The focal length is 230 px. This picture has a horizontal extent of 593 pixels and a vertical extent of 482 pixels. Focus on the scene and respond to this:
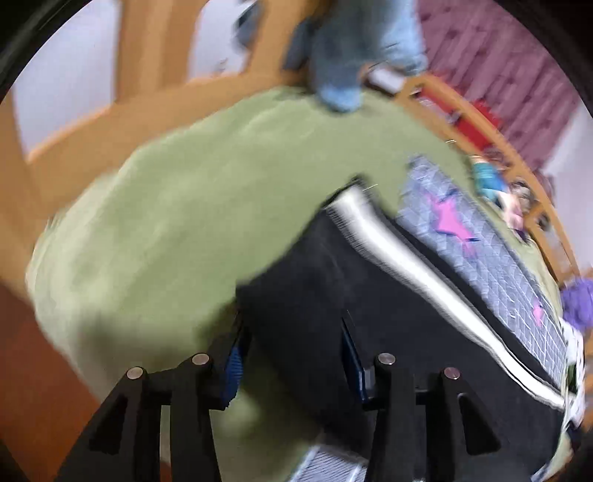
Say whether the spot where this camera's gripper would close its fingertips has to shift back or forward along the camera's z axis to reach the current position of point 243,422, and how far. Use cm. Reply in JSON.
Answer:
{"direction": "back", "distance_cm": 2.3}

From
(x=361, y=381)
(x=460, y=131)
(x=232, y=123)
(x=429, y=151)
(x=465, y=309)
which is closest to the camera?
(x=361, y=381)

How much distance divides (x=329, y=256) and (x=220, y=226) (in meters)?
0.091

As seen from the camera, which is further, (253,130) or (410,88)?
(410,88)

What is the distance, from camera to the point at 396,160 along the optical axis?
420mm

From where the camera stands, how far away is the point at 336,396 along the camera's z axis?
0.120m

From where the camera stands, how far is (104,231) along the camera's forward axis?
0.413 ft

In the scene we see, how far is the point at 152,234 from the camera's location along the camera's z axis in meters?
0.146

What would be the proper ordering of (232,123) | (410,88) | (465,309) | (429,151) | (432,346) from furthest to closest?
1. (410,88)
2. (429,151)
3. (232,123)
4. (465,309)
5. (432,346)

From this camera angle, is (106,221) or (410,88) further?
(410,88)

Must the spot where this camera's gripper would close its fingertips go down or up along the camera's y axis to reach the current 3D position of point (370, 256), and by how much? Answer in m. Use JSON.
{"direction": "up", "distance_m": 0.036}

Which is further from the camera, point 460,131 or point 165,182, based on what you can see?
point 460,131

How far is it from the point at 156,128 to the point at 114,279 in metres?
0.219

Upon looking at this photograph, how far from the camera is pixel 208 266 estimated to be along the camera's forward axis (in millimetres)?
157

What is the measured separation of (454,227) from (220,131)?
1.408ft

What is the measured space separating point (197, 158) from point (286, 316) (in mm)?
188

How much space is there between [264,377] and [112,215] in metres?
0.163

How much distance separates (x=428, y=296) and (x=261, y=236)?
0.167 m

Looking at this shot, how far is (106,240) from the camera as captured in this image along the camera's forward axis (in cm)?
12.4

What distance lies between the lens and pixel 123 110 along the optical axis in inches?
6.35

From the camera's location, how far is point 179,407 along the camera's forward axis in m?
0.051

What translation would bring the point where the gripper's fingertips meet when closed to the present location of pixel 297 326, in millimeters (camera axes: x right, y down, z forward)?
(3, 7, 4)

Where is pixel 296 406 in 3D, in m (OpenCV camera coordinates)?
(0.002, 0.094, 0.122)

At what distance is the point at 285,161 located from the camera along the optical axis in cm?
27.2

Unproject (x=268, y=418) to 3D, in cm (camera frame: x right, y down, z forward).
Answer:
(-1.5, 9.8, 11.3)

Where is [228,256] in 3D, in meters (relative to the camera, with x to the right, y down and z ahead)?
(-0.049, -0.001, 0.168)

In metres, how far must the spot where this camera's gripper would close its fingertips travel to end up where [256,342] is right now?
0.029
